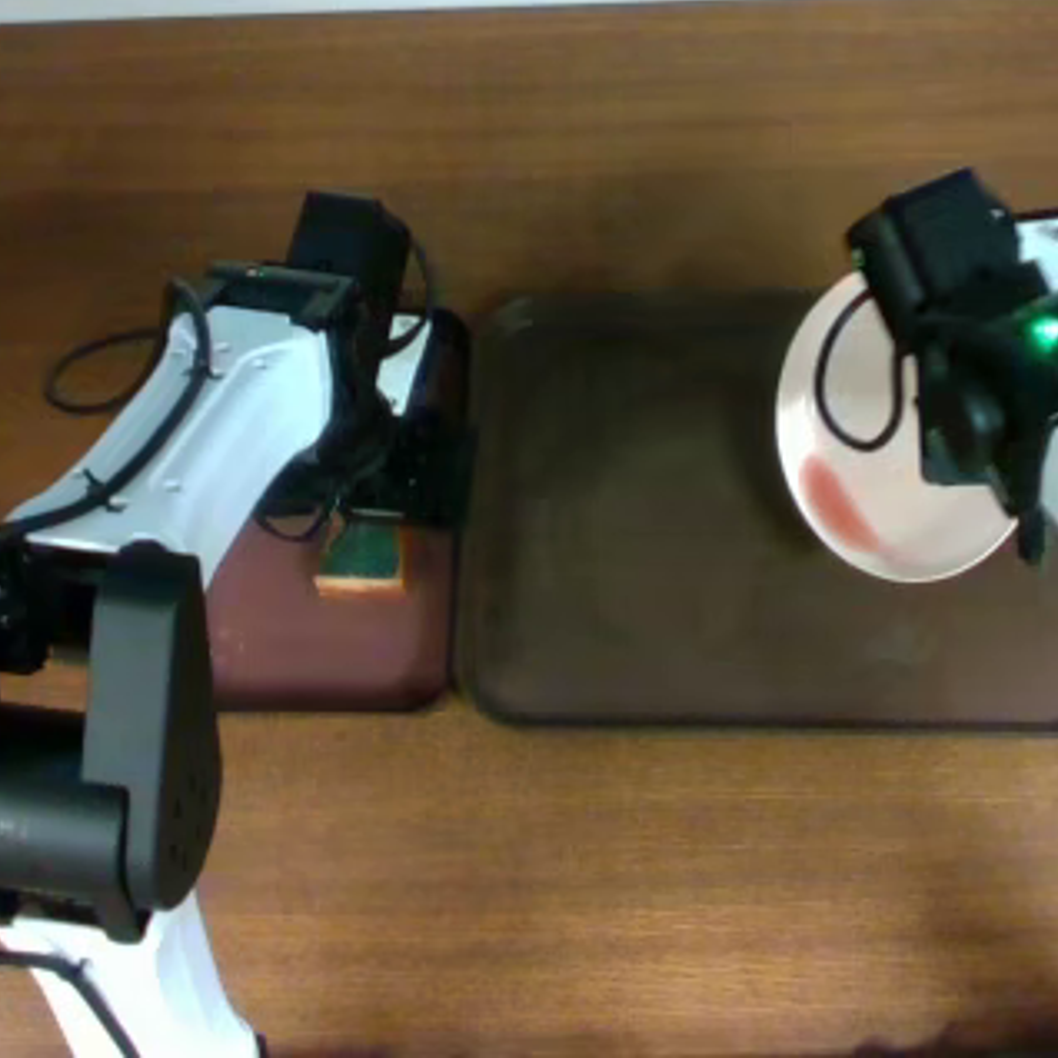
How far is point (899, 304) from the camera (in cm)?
63.8
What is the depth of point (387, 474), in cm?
82.5
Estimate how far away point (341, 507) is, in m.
0.83
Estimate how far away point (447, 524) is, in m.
0.84
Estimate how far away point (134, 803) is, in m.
0.48
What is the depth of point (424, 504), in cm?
82.7
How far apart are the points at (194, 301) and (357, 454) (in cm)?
15.1
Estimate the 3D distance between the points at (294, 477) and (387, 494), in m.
0.05
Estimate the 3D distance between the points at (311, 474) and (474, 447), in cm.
10.8
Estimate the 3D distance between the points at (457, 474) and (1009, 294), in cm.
35.8
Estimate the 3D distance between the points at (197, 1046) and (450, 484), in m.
0.33
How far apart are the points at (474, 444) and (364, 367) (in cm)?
17.8
